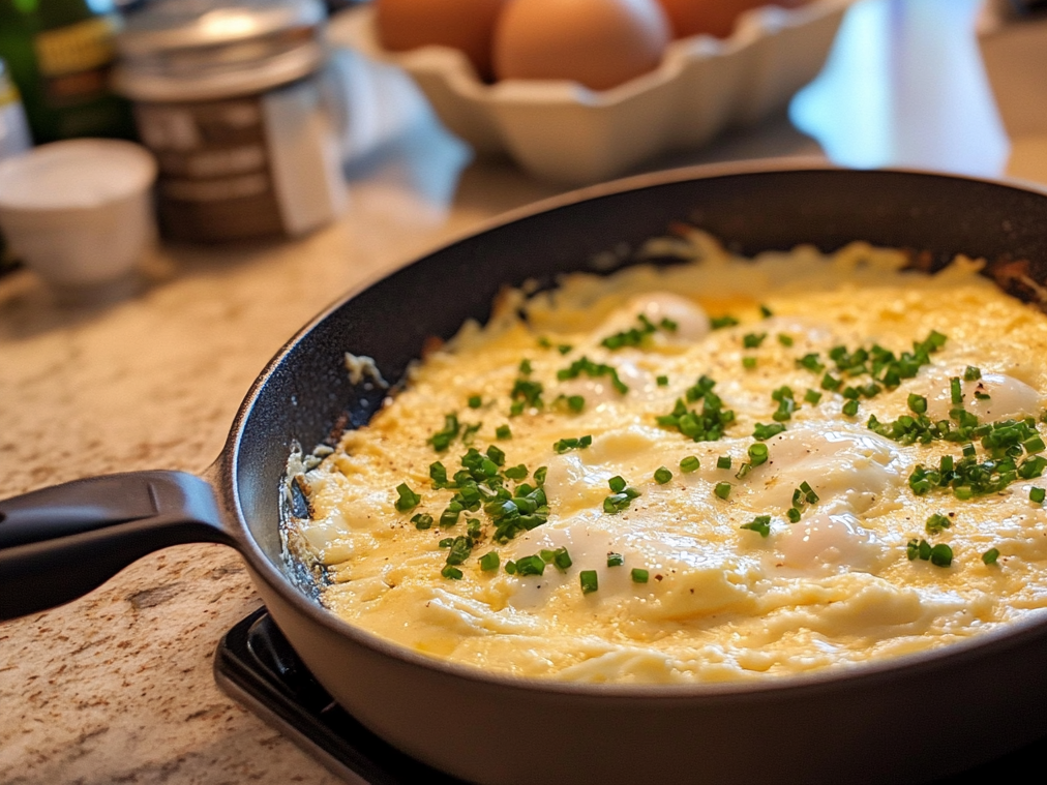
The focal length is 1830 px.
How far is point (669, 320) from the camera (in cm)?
58.3
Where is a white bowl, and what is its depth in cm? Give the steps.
Location: (629, 108)
Edge pixels: (336, 40), (825, 61)
Span in pixels = sqrt((825 - 336)**2 + (61 - 40)**2) = 489 px
Actual span ~ 18.4 cm
Distance = focal length * actual span / span in pixels = 1830 * 18.4 / 489 = 68.9 cm
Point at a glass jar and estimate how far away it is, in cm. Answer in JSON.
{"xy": [235, 113], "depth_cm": 65.4}
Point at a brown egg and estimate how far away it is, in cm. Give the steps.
Location: (581, 27)
Edge pixels: (497, 36), (665, 20)
Span in pixels = sqrt((665 - 497)**2 + (36 - 20)**2) = 169 px
Actual span ~ 6.2 cm
Distance = focal length * actual span / span in pixels = 1830 * 6.2 / 169 = 67.1 cm
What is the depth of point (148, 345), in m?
0.63
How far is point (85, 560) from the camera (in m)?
0.42
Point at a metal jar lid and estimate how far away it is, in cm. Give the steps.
Location: (220, 43)
Edge pixels: (117, 65), (320, 24)
Span in pixels = sqrt((320 - 117)**2 + (65 - 24)**2) = 207 px
Actual span ~ 7.4 cm
Distance = focal length * actual span / span in pixels = 1830 * 7.4 / 207 = 65.4 cm
